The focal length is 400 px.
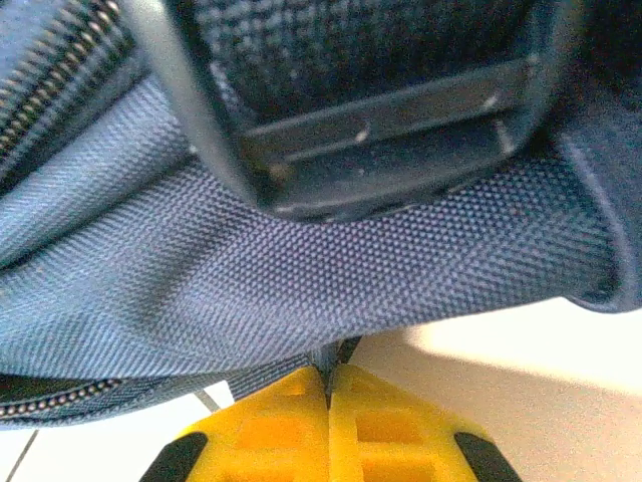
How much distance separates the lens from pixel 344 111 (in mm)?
42

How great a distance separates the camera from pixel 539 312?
8.8 cm

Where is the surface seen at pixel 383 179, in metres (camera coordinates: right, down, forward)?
(0.007, -0.008, 0.046)

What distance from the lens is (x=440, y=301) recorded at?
5.1cm

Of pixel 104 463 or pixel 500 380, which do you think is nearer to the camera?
pixel 500 380

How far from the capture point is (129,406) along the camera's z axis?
0.076 meters

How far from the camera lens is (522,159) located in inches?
1.96

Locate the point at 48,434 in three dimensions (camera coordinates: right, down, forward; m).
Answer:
(-0.109, 0.075, 0.156)

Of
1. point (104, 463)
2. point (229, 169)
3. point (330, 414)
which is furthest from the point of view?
point (104, 463)

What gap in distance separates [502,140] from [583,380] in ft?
0.205

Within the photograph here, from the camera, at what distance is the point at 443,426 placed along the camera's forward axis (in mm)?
64

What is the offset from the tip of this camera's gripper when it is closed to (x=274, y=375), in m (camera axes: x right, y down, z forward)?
(-0.013, -0.003, 0.004)

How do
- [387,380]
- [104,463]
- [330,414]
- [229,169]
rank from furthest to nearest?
[104,463], [387,380], [330,414], [229,169]

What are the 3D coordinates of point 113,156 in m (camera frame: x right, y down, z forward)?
(-0.026, -0.011, 0.049)

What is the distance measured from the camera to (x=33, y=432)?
0.529 feet

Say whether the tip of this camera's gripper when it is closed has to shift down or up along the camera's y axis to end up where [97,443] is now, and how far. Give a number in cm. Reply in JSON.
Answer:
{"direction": "down", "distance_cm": 3.7}

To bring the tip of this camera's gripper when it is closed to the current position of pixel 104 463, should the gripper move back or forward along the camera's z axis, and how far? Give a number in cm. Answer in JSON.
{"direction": "forward", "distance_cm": 4.5}

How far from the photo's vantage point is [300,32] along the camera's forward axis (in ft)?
0.119

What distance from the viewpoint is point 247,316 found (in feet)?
0.186

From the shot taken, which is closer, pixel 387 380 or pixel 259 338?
pixel 259 338

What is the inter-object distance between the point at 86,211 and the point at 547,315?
0.298 feet

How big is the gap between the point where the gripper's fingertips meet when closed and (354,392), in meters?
0.016

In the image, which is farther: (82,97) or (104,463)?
(104,463)

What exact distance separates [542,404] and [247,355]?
0.064m

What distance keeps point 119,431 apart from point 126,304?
10.7 centimetres

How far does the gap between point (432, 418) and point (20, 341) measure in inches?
2.72

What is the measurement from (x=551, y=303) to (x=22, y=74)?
3.95 inches
